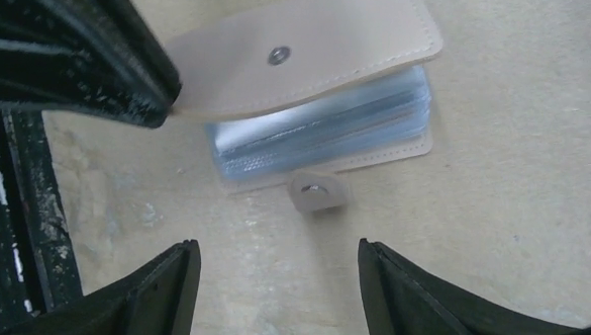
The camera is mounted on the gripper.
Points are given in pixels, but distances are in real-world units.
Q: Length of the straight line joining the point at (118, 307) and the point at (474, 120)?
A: 16.2 cm
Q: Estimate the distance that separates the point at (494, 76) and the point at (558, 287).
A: 9.4 cm
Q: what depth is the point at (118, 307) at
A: 8.6 cm
